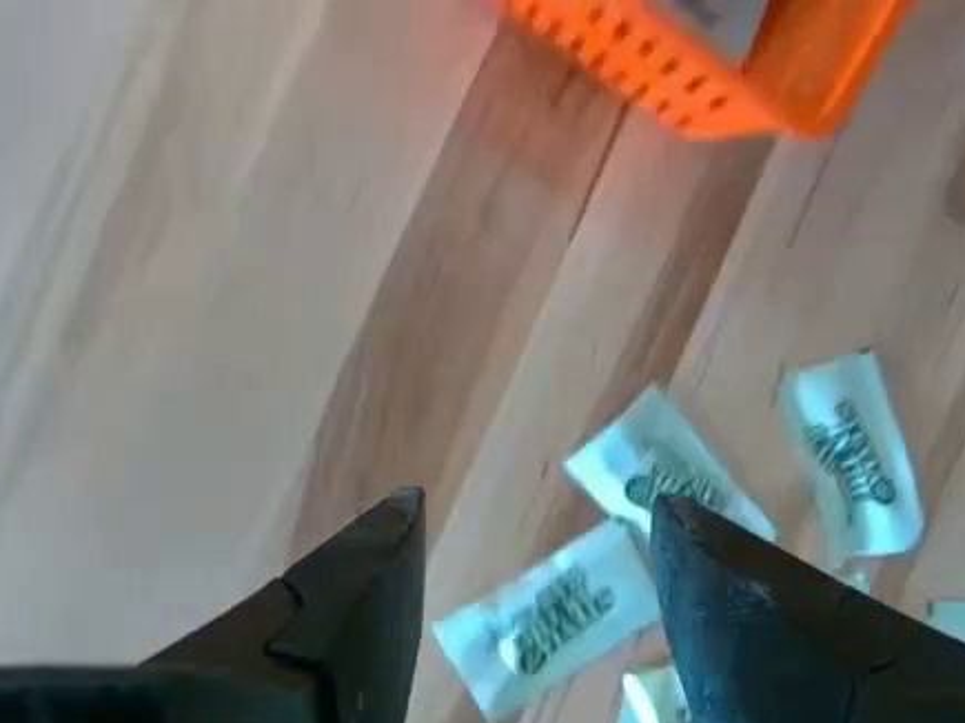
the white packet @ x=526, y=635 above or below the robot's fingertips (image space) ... Below
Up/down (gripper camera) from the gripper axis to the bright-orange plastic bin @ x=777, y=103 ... Up
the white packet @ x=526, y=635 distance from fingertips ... 10.8 centimetres
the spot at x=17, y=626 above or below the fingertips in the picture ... Below
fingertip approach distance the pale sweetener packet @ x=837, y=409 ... 10.8 centimetres
